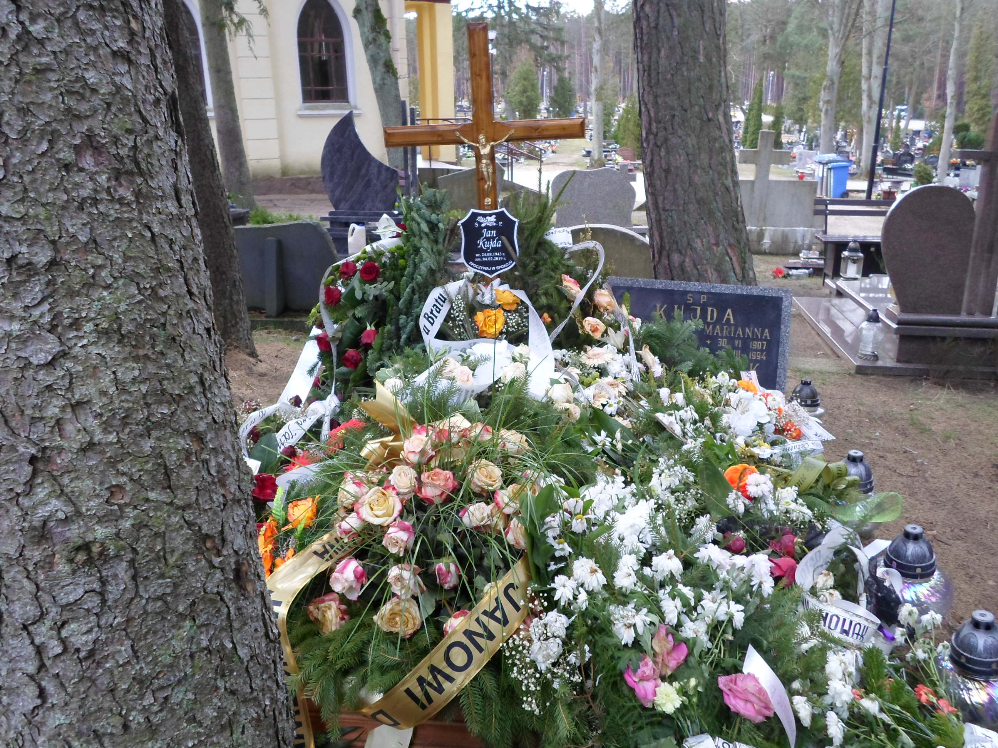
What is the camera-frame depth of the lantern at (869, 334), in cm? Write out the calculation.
Opposite edges: (871, 309), (868, 360)
Real size across the line of sight ≈ 29.8 cm
Apparent size = √((871 - 868)² + (360 - 309)²) = 51 px
Focal length ≈ 780 px
Depth = focal length × real size / apparent size = 780 × 29.8 / 51 = 455.8 cm
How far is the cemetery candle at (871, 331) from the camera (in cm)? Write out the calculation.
Opposite edges: (872, 309), (868, 360)
Real size across the line of sight ≈ 29.8 cm
Apparent size = √((872 - 868)² + (360 - 309)²) = 51 px
Depth = focal length × real size / apparent size = 780 × 29.8 / 51 = 455.8 cm
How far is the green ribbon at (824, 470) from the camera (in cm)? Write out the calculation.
Opposite edges: (787, 484), (847, 466)
Real size across the line of sight ≈ 19.3 cm
Apparent size = √((847 - 787)² + (484 - 466)²) = 63 px
Depth = focal length × real size / apparent size = 780 × 19.3 / 63 = 239.0 cm
